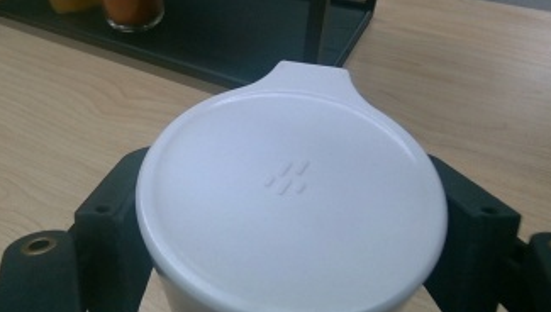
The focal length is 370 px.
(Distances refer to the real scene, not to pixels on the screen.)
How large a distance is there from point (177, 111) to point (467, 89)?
269 mm

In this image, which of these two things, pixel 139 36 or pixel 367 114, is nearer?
pixel 367 114

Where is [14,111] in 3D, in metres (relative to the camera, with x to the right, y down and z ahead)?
(-0.252, -0.043, 0.333)

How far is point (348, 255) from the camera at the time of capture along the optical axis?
0.06 metres

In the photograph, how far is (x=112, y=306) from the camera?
7.1 centimetres

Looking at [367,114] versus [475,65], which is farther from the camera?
[475,65]

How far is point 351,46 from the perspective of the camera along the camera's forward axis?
1.302 ft

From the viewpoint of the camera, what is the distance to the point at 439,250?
6.7cm

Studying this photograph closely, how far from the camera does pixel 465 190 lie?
8.1 centimetres

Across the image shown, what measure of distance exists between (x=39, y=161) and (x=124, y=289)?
274 millimetres

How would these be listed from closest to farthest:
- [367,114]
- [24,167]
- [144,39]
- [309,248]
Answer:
[309,248] < [367,114] < [24,167] < [144,39]

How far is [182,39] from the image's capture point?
0.39 metres

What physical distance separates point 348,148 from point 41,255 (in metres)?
0.06

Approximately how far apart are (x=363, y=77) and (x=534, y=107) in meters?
0.15

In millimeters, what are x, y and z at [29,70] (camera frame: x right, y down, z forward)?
(-270, -94, 379)

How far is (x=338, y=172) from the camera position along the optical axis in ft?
0.25

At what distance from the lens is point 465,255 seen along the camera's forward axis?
75 millimetres

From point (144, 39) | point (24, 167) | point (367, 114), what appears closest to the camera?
point (367, 114)

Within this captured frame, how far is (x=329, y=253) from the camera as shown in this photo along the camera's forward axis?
2.47 inches

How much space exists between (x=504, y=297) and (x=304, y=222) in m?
0.04

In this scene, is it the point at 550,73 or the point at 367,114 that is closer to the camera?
the point at 367,114

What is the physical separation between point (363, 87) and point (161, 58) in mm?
202

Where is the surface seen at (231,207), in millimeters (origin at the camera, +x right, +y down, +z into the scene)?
(-8, 9, 68)
